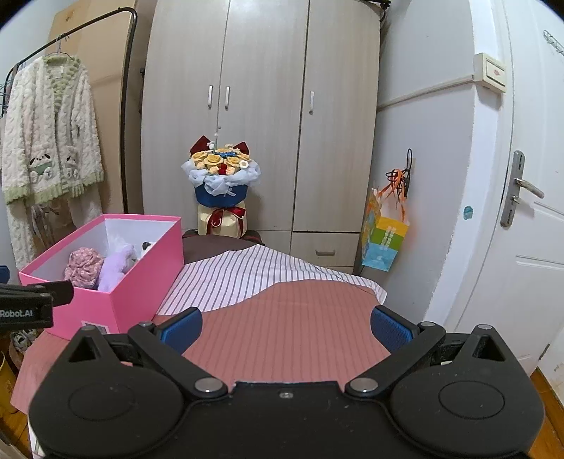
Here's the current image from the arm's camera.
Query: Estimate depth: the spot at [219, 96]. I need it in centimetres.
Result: about 94.3 cm
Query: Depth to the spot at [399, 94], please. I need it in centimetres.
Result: about 87.5 cm
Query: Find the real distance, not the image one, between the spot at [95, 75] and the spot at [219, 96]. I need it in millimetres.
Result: about 740 mm
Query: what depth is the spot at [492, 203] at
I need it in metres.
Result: about 0.541 m
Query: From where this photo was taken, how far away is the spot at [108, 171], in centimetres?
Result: about 108.4 cm
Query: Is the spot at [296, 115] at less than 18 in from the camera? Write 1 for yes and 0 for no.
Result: 0
